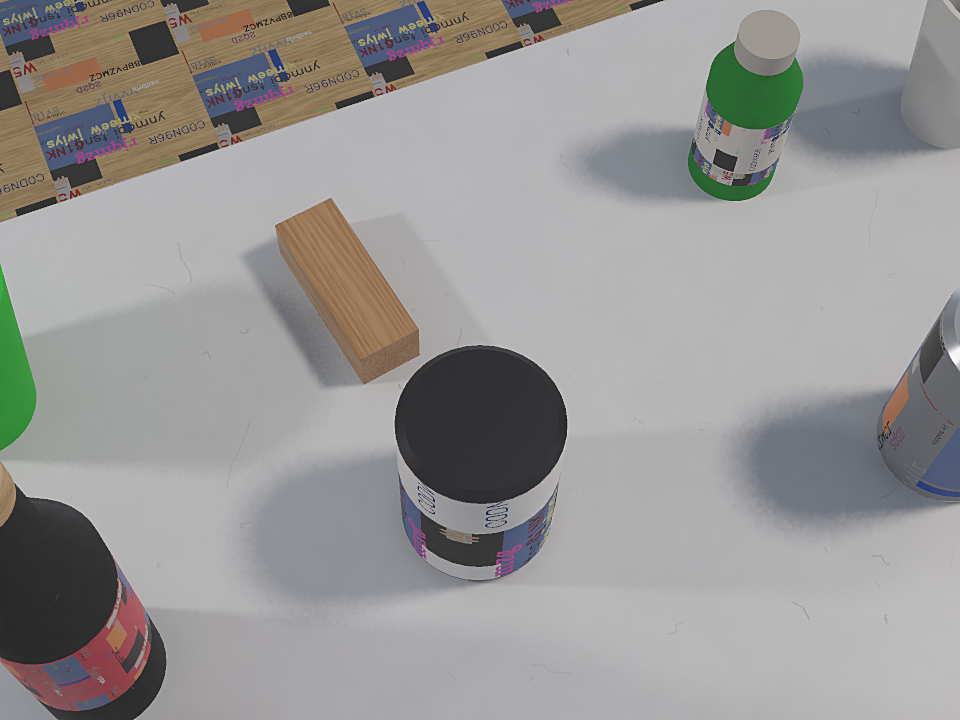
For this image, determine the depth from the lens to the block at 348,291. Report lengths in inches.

30.0

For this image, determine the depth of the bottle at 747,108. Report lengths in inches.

29.6

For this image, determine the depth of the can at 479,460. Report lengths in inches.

25.0

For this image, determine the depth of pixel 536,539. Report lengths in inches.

27.7

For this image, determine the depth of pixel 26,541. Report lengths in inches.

20.9

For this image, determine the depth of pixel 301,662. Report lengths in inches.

27.8

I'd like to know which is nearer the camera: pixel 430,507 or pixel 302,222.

pixel 430,507

